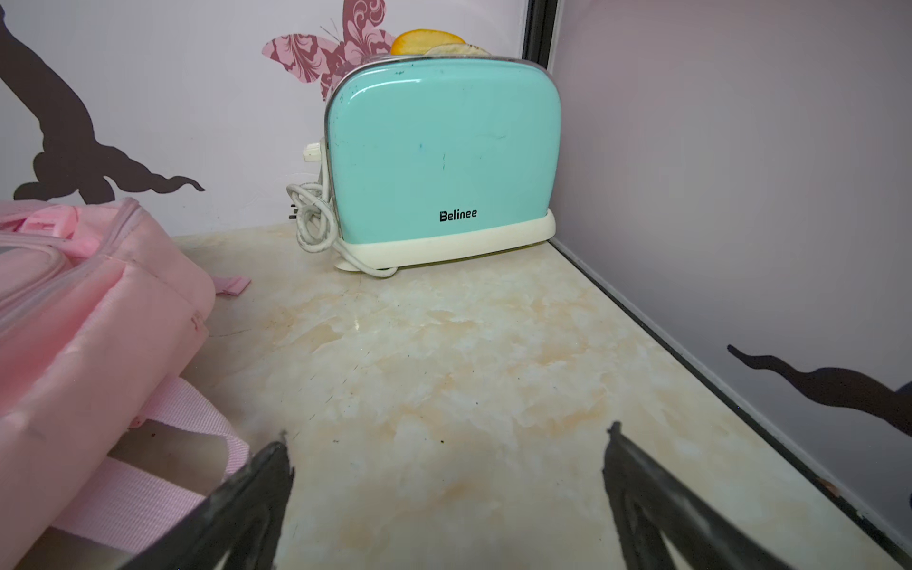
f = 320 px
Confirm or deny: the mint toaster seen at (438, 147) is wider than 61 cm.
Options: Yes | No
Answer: No
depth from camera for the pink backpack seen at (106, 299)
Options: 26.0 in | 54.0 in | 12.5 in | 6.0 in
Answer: 6.0 in
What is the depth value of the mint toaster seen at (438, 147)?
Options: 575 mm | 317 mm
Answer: 317 mm
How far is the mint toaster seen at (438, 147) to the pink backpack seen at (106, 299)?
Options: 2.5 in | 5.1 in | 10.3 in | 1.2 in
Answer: 10.3 in
